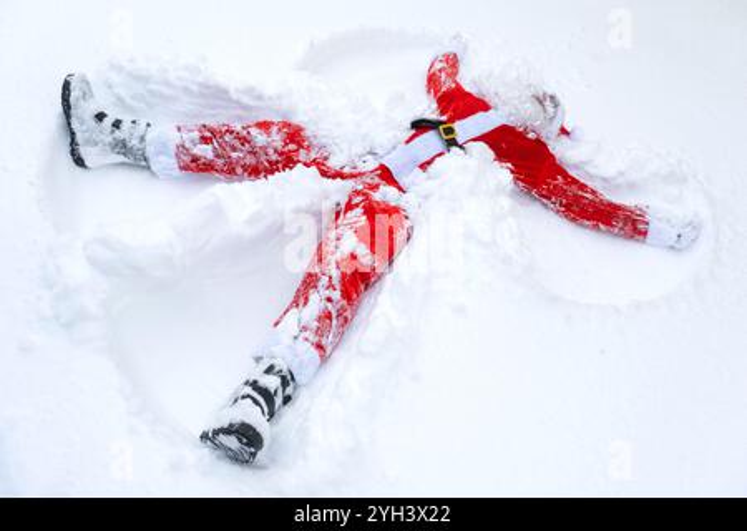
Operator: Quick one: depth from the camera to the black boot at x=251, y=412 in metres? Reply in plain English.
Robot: Relative to the camera, the black boot at x=251, y=412 sits at a depth of 2.74 meters.
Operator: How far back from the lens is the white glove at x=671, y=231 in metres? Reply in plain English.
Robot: The estimated depth of the white glove at x=671, y=231 from the camera is 3.43 meters.
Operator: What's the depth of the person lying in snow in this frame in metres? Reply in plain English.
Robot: The estimated depth of the person lying in snow from the camera is 3.13 meters.
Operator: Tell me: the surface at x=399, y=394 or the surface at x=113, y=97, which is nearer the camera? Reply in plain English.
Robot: For the surface at x=399, y=394 versus the surface at x=113, y=97, closer to the camera is the surface at x=399, y=394.
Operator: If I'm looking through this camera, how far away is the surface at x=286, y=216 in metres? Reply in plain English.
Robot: In camera coordinates, the surface at x=286, y=216 has a depth of 3.19 meters.
